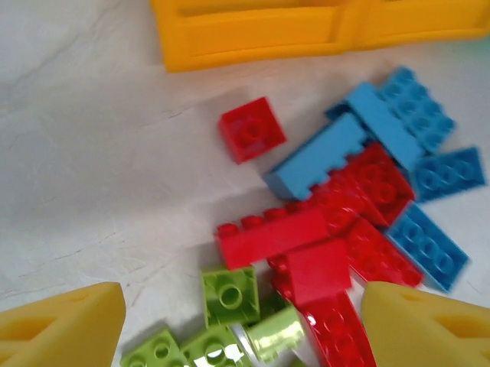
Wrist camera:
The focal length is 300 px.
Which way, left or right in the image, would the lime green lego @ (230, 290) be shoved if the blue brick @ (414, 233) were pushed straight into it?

left

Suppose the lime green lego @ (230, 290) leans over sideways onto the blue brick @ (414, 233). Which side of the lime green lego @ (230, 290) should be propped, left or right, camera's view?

right

